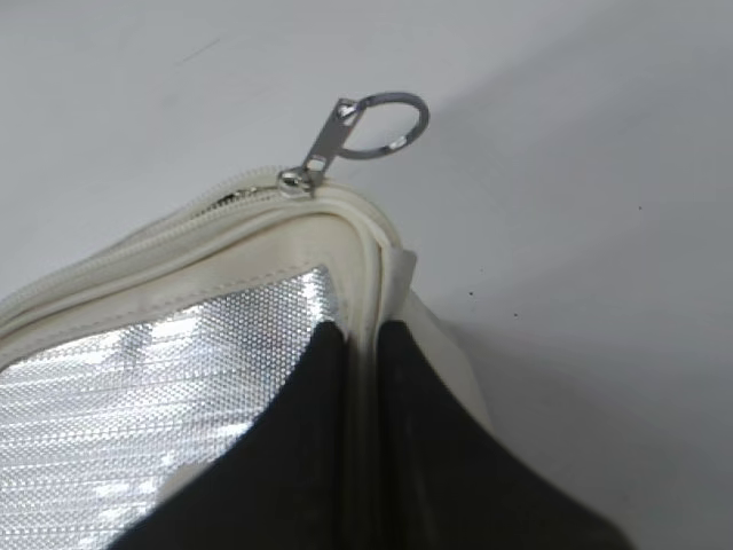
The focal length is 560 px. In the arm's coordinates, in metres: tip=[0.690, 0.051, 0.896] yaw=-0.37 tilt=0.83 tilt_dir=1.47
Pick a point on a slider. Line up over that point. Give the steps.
Slider: pixel (326, 142)
Going straight down, the gripper lands at: (435, 414)
Offset right in the image ≈ -0.050 m
Offset up in the image ≈ 0.137 m
Image right, in the arm's axes = (cos(yaw), sin(yaw)) = (cos(-0.37), sin(-0.37)) = (0.932, -0.362)
Image up, in the arm's axes = (-sin(yaw), cos(yaw)) = (0.362, 0.932)
Move = offset right · image right + offset up · image up = -0.050 · (0.932, -0.362) + 0.137 · (0.362, 0.932) = (0.003, 0.146) m
New position = tip + move = (0.690, 0.051) + (0.003, 0.146) = (0.693, 0.197) m
Length of the move = √(0.003² + 0.146²) = 0.146 m
Lined up to begin with (within 0.02 m)? 0.146 ≥ 0.02, so no
